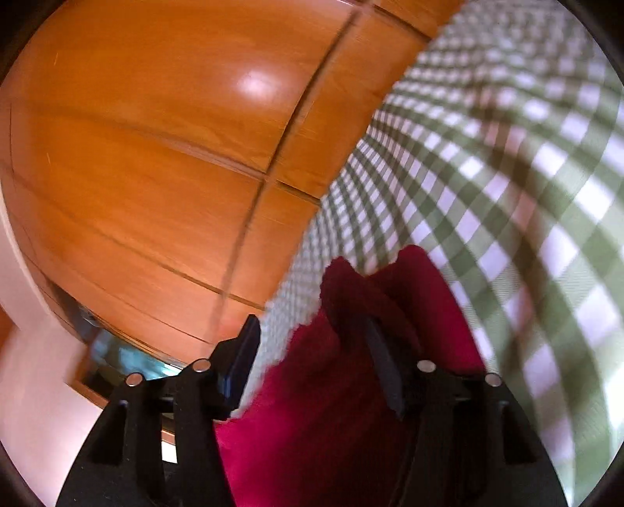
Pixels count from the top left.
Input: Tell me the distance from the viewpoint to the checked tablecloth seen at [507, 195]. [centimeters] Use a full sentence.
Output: The estimated depth of the checked tablecloth seen at [507, 195] from the camera is 9.1 cm.
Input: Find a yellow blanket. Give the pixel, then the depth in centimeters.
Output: The camera can't see the yellow blanket from here.
